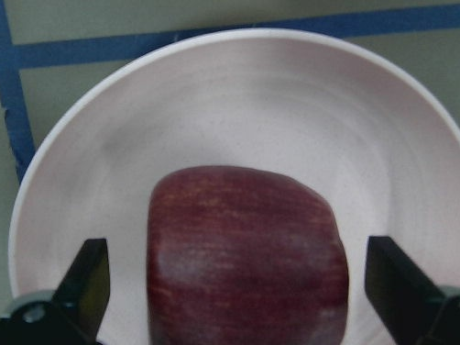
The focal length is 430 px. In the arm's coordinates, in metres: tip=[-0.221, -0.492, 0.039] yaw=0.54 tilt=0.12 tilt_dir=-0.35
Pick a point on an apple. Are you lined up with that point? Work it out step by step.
Apple: at (247, 271)
Where the gripper would land: (236, 249)
Offset right in the image: about -0.001 m
Offset up in the image: about 0.014 m, ignoring height (the point only appears below the landing spot because of the viewpoint)
Image right, in the arm's axes = (cos(yaw), sin(yaw)) = (cos(0.54), sin(0.54)) = (0.858, 0.514)
Image up, in the arm's axes = (-sin(yaw), cos(yaw)) = (-0.514, 0.858)
Move = offset right * image right + offset up * image up = -0.001 * (0.858, 0.514) + 0.014 * (-0.514, 0.858) = (-0.008, 0.011) m
Goal = tip + move = (-0.221, -0.492) + (-0.008, 0.011) = (-0.229, -0.481) m
Length of the move = sqrt((-0.008)^2 + 0.011^2) = 0.014 m
Lined up (within 0.02 m)? 0.014 < 0.02, so yes
